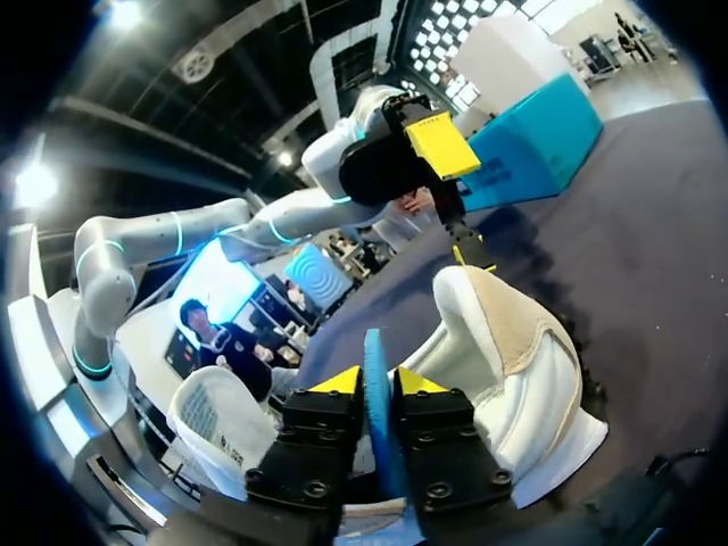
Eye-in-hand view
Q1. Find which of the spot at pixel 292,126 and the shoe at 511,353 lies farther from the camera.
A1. the spot at pixel 292,126

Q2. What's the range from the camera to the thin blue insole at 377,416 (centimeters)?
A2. ~8.5 centimeters

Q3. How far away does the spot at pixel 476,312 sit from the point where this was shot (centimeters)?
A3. ~7.9 centimeters

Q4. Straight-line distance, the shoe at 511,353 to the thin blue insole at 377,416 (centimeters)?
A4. ~5.7 centimeters

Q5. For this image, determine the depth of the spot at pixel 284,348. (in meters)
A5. ~3.528 meters

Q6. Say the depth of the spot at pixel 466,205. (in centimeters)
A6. ~54.3 centimeters

